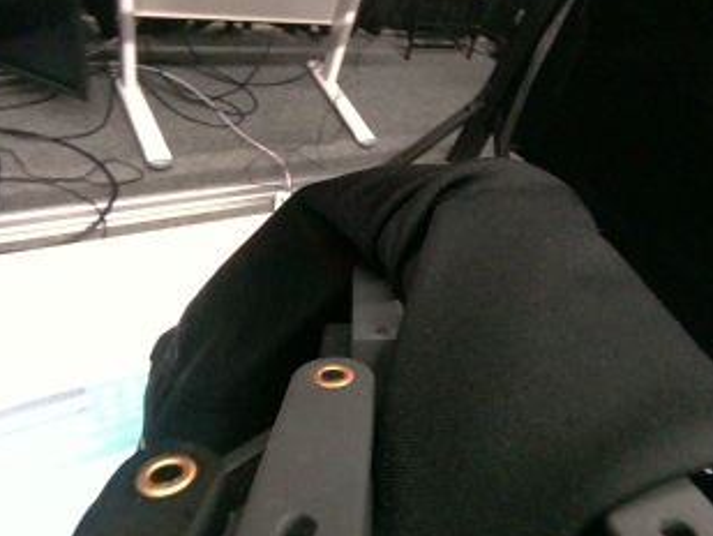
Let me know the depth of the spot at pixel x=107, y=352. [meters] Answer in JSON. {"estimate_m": 0.45}
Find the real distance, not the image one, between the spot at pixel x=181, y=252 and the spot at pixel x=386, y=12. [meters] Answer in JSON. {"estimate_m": 2.16}
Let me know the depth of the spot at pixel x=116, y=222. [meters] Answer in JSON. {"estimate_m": 1.32}
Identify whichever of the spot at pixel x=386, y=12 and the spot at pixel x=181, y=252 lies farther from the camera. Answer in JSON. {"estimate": "spot at pixel x=386, y=12"}
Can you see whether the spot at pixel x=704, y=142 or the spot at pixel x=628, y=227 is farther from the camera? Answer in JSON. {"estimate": "spot at pixel x=628, y=227"}
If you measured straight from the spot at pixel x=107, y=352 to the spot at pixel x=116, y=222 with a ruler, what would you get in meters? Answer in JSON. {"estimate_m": 0.98}
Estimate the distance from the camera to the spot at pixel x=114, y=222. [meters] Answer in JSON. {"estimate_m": 1.32}
